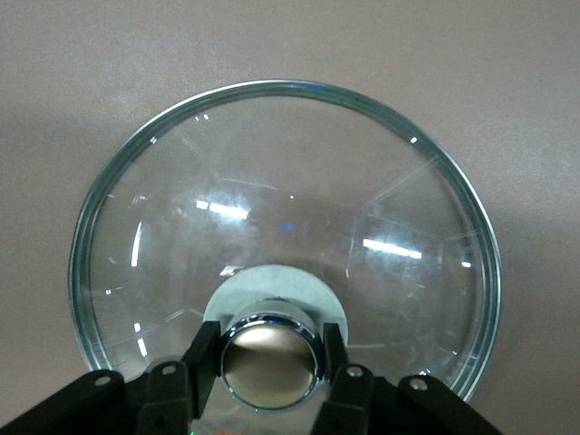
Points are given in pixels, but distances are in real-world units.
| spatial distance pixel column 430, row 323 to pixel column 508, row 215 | 3.0 in |
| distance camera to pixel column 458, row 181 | 7.5 in |
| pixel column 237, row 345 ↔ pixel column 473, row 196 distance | 5.7 in |
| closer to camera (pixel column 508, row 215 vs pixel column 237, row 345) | Pixel column 237, row 345 |
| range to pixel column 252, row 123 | 7.5 in |
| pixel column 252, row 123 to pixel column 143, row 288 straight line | 4.5 in |
